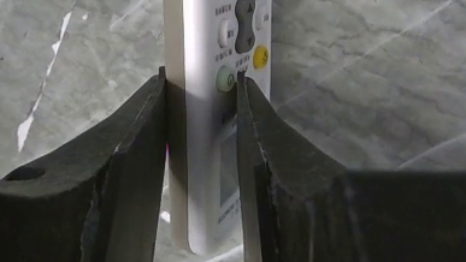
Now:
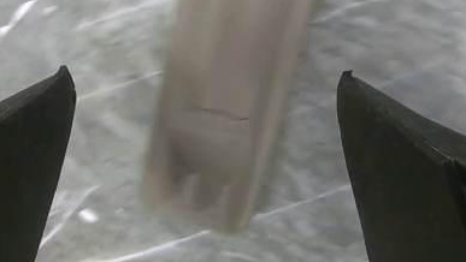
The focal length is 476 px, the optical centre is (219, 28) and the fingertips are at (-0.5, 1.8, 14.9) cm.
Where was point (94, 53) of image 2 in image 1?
[130, 49]
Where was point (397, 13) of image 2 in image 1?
out of view
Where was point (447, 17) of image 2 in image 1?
out of view
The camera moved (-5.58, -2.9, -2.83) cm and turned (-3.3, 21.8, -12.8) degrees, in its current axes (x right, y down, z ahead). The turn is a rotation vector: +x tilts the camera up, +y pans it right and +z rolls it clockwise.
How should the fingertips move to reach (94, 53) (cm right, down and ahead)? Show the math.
In image 1: (130, 49)
Lens distortion: small
With the camera's turn undone = (130, 49) rotated by (3.3, -21.8, 12.8) degrees = (-81, -24)
Parallax in x = -81 - 94 = -175 px
Pixels from centre = -81 - 219 = -300 px
Depth = (focal length · move right - pixels from centre · move ahead) / parallax = (476 · (-5.58) - (-300) · (-2.83)) / (-175) = (-2656.08 - 849) / (-175) = -3505.08 / (-175) = 20.0 cm
Right of the camera = (x - centre x) · depth / focal length = (94 - 219) · 20.0 / 476 = -5.3 cm
Down from the camera = (y - centre y) · depth / focal length = (53 - 28) · 20.0 / 476 = 1.1 cm
Offset = (right, down, depth) - fingertips = (-5.3, 1.1, 20.0) - (-0.5, 1.8, 14.9) = (-4.8, -0.7, 5.1) cm
Between the fingers? no
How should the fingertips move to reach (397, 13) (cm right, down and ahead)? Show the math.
In image 1: out of view, so can't triangulate
Depth ≈ 18.4 cm
Right of the camera = (x - centre x) · depth / focal length = (397 - 219) · 18.4 / 476 = 6.9 cm
Down from the camera = (y - centre y) · depth / focal length = (13 - 28) · 18.4 / 476 = -0.6 cm
Offset = (right, down, depth) - fingertips = (6.9, -0.6, 18.4) - (-0.5, 1.8, 14.9) = (7.4, -2.4, 3.5) cm
Between the fingers? no
